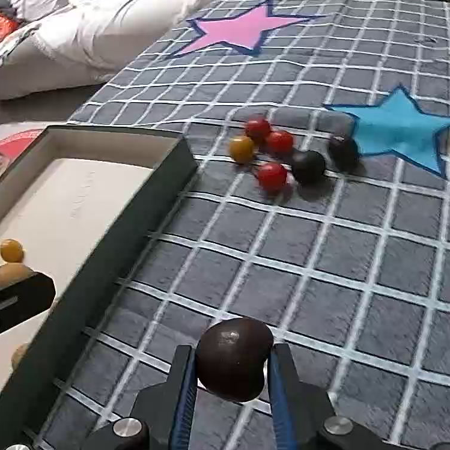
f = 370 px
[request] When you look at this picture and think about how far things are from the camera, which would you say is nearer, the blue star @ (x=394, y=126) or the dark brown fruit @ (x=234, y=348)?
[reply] The closer one is the dark brown fruit.
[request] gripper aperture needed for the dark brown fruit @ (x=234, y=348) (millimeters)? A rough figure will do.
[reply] I'd estimate 23 millimetres.
